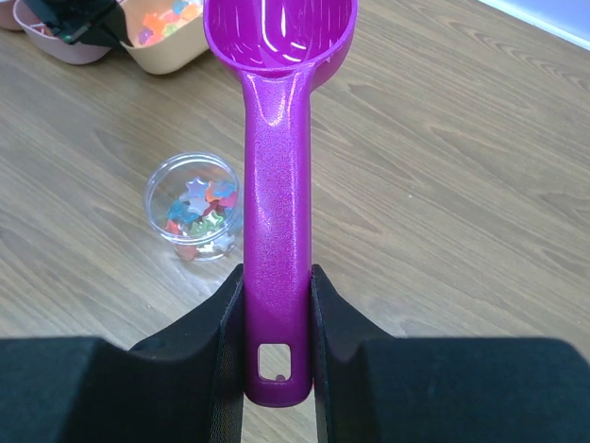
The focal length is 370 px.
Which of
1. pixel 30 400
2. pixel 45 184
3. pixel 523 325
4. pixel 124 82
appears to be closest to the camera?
pixel 30 400

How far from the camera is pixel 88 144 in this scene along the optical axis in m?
0.40

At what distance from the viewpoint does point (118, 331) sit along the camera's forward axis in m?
0.33

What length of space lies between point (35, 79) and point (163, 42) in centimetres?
17.6

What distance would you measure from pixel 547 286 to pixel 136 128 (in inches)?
17.84

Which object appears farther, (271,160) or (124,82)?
(124,82)

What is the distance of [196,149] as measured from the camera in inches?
15.76

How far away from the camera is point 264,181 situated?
12.0 cm

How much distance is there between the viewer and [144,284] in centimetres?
34.2

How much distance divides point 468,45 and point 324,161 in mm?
262

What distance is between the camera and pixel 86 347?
3.6 centimetres

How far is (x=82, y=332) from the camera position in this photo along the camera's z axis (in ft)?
1.06

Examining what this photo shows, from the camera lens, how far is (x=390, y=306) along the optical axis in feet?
1.12

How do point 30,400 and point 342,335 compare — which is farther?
point 342,335

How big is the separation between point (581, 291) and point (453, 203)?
5.66 inches

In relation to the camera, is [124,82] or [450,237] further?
[124,82]

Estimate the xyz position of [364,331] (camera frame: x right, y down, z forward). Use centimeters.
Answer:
(1.6, 2.5, 8.3)

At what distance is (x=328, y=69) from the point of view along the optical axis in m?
0.13

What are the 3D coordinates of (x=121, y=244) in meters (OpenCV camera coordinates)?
(-0.168, 0.022, 0.356)

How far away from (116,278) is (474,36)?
1.695ft

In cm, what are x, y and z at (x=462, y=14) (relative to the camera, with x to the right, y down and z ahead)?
(22.6, -27.9, 49.7)

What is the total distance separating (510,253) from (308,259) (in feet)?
1.06

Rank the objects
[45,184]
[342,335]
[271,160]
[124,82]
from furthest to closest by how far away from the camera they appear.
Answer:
[124,82]
[45,184]
[271,160]
[342,335]
